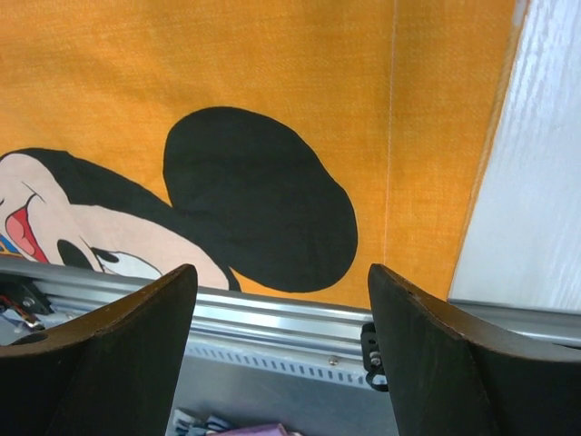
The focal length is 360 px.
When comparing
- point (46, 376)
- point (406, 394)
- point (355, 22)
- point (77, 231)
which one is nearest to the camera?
point (46, 376)

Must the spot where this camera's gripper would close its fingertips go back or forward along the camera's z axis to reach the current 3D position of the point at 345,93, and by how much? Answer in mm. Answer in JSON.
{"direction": "forward", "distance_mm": 31}

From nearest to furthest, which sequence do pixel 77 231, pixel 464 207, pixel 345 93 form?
pixel 345 93 < pixel 464 207 < pixel 77 231

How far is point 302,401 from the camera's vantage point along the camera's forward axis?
1.463 feet

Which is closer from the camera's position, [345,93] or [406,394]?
[406,394]

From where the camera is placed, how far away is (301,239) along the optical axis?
259mm

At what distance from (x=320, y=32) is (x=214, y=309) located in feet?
0.924

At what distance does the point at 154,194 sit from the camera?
0.883 feet

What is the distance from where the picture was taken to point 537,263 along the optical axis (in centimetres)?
22.1

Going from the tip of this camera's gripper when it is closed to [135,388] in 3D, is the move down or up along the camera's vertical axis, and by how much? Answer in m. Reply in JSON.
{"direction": "down", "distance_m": 0.022}

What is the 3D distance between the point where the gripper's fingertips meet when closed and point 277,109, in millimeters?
95

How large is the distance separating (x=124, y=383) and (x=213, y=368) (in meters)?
0.406

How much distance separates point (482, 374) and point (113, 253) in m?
0.346

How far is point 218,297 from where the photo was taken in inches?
13.62

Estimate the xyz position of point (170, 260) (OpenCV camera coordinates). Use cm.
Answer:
(-10.9, 3.6, 32.3)

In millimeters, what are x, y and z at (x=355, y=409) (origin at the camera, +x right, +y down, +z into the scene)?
(78, 224, 421)

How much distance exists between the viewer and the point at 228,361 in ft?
1.399

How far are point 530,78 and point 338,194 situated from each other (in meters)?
0.113

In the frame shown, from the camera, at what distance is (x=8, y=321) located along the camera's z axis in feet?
1.829

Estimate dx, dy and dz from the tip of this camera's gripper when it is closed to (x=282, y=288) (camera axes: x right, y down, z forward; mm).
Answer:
(-3, 37, 154)

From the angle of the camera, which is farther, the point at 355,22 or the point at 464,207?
the point at 464,207

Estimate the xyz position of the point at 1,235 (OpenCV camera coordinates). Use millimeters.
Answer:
(-315, 16, 382)

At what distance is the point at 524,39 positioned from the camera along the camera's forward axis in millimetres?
147

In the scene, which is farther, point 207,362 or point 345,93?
point 207,362

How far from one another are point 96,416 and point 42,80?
235 millimetres

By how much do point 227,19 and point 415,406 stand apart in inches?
7.06

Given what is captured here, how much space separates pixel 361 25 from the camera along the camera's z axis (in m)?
0.158
